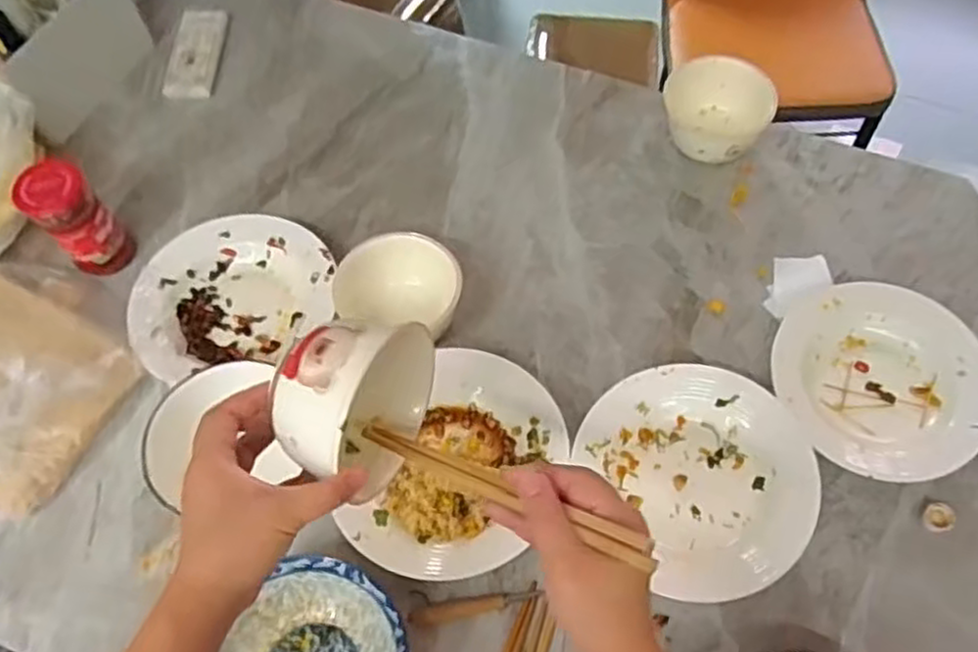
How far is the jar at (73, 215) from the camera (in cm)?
76.4
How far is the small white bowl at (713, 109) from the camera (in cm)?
84.4
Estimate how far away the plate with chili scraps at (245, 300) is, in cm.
76.8
